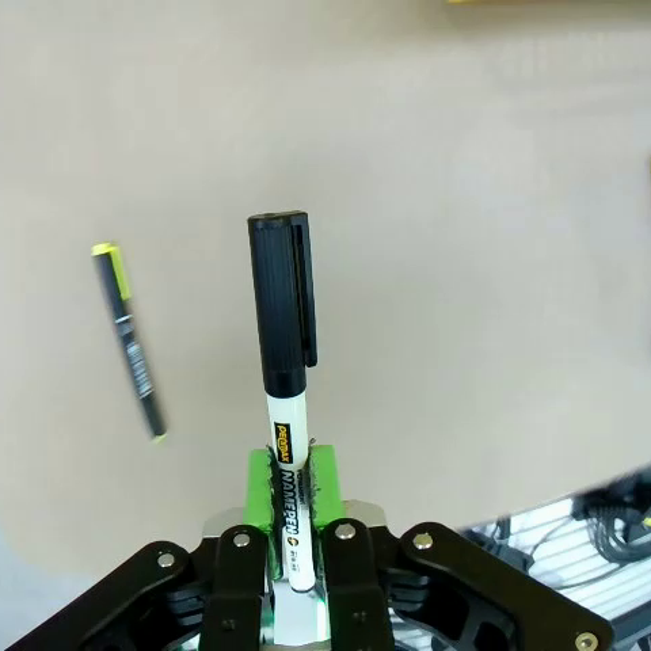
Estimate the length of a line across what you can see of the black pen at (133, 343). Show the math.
Physical size: about 13.4 cm
Endpoints: (102, 242), (162, 436)
Apparent size = sqrt((162 - 102)^2 + (436 - 242)^2) = 203 px
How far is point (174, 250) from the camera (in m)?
0.29
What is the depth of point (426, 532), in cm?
9.9
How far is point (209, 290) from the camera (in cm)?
29.5
